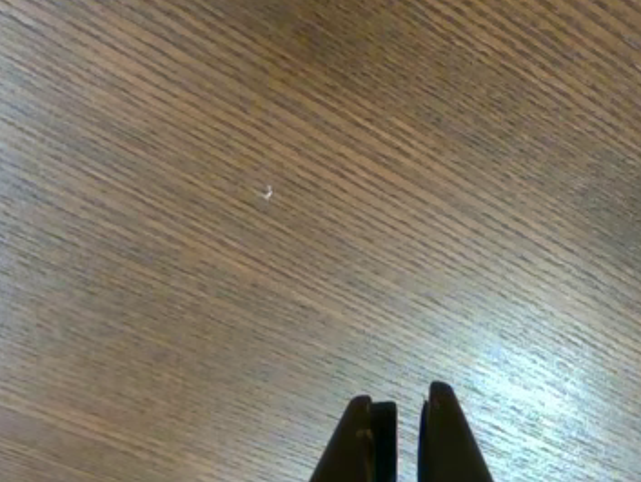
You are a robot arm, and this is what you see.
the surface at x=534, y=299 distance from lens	5 inches
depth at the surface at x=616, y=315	5 inches
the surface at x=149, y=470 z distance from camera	7 inches
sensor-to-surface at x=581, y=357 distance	6 inches
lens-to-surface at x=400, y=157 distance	5 inches
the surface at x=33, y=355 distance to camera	6 inches
